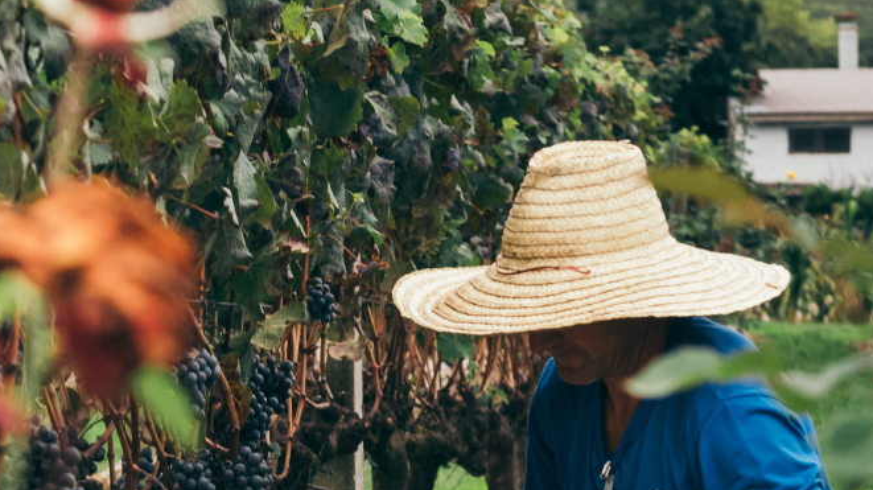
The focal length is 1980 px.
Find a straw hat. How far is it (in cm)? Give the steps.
Position in the image: (584, 252)
Edges: (395, 288), (775, 268)
Span in the image = √((775 - 395)² + (288 - 268)²) = 381 px
Real span ≈ 40.6 cm
Distance from the camera = focal length × real span / span in the image = 1980 × 40.6 / 381 = 211.0 cm
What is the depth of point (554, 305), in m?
2.027
